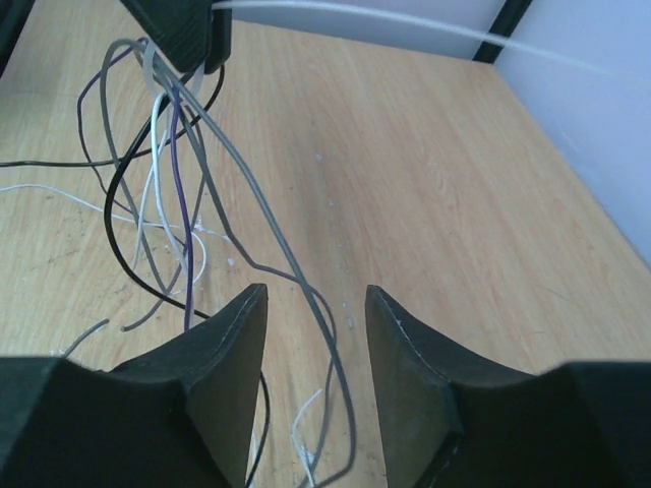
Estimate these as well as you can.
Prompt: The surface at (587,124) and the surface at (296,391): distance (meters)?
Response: around 0.588 meters

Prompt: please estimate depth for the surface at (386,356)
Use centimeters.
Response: around 10.6 centimeters

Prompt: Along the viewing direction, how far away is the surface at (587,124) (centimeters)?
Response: around 59.2 centimeters

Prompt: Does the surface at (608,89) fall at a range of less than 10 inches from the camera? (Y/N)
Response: N

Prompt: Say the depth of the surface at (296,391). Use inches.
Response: around 11.1 inches

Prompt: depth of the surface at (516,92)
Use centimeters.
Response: around 71.9 centimeters

